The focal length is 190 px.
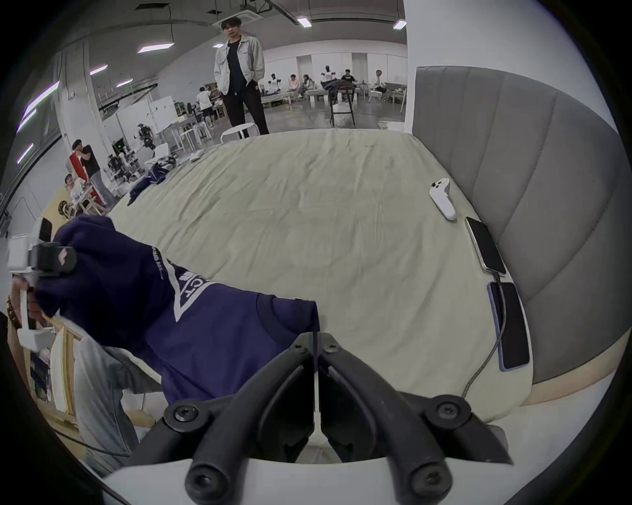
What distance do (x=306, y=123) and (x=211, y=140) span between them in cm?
226.9

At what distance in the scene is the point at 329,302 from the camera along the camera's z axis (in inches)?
10.72

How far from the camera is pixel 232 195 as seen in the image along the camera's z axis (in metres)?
0.49

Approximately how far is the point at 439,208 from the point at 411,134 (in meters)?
0.66

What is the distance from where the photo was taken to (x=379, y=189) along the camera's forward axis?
1.446 ft

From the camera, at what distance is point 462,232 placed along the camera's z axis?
0.32 metres

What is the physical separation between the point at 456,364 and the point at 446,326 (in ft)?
0.20

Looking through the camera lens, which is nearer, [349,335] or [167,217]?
[349,335]

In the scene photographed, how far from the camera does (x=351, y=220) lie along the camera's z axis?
0.38 metres

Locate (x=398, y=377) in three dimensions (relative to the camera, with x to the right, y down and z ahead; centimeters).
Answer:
(10.6, 16.0, 19.1)

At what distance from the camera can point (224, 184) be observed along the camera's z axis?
1.803ft

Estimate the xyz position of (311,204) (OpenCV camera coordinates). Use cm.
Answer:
(-1.0, -11.2, 42.2)

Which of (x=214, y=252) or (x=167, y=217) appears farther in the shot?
(x=167, y=217)

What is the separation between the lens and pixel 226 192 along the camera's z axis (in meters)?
0.51

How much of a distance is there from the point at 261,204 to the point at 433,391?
1.646 feet

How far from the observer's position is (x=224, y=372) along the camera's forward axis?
0.608ft

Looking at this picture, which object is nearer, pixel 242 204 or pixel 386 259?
pixel 386 259
